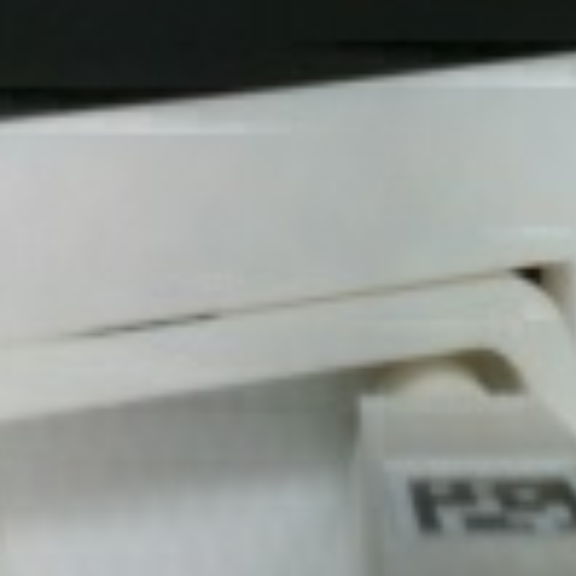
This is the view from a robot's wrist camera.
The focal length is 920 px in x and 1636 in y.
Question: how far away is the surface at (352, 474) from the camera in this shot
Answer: Roughly 18 centimeters.

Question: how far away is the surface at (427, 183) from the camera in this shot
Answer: Roughly 16 centimeters.

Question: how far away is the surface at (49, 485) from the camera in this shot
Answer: Roughly 19 centimeters.

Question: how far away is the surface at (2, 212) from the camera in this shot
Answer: Roughly 16 centimeters.

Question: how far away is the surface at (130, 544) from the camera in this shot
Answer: Roughly 19 centimeters.

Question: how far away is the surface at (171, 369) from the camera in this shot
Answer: Roughly 16 centimeters.

